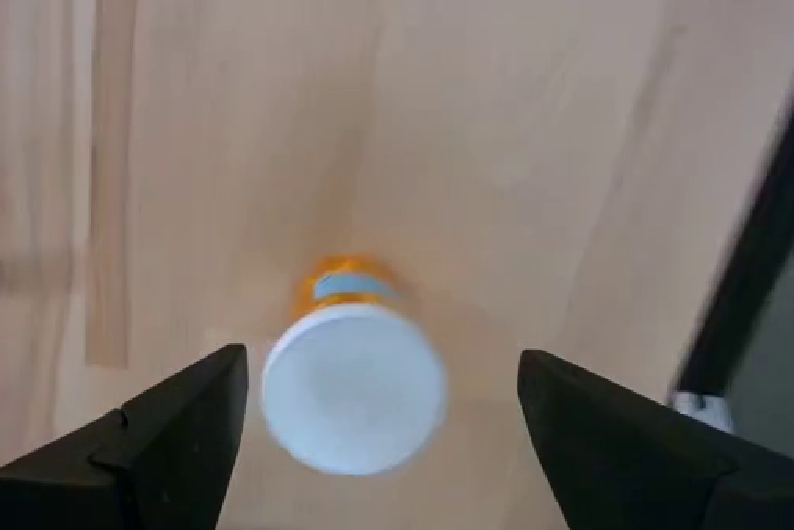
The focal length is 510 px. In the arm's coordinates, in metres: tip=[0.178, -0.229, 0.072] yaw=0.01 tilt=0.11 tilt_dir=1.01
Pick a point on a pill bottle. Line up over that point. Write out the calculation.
Pill bottle: at (353, 381)
Where the gripper would land: (383, 350)
Offset right in the image ≈ -0.007 m
Offset up in the image ≈ -0.008 m
Image right, in the arm's axes = (cos(yaw), sin(yaw)) = (cos(0.01), sin(0.01)) = (1.000, 0.010)
Image up, in the arm's axes = (-sin(yaw), cos(yaw)) = (-0.010, 1.000)
Move = offset right * image right + offset up * image up = -0.007 * (1.000, 0.010) + (-0.008) * (-0.010, 1.000) = (-0.007, -0.008) m
Goal = tip + move = (0.178, -0.229) + (-0.007, -0.008) = (0.171, -0.237) m
Distance to move = sqrt((-0.007)^2 + (-0.008)^2) = 0.011 m
Lined up to begin with (within 0.02 m)? 0.011 < 0.02, so yes
